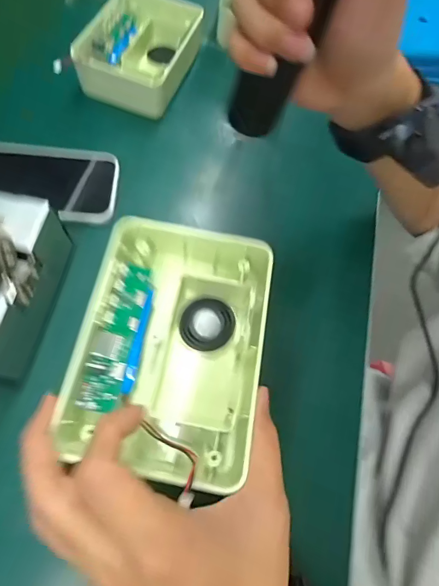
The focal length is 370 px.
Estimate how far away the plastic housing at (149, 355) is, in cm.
24.2
